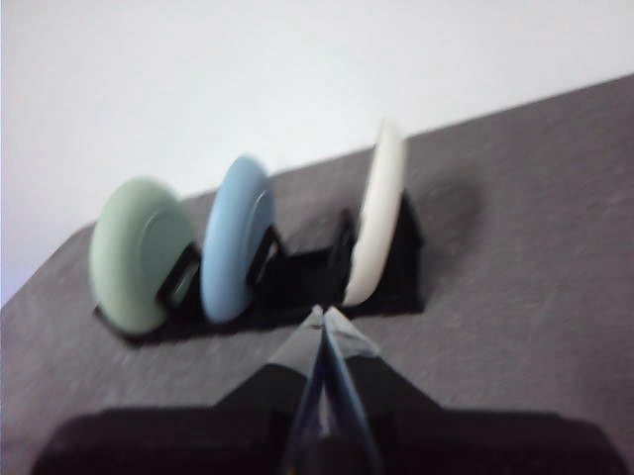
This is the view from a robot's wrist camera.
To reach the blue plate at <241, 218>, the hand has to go left.
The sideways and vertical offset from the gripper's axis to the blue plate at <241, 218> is 8.3 cm left and 7.3 cm down.
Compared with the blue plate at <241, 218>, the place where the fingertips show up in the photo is lower.
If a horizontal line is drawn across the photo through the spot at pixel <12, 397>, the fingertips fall above it.
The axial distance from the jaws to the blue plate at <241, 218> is 30.9 cm.
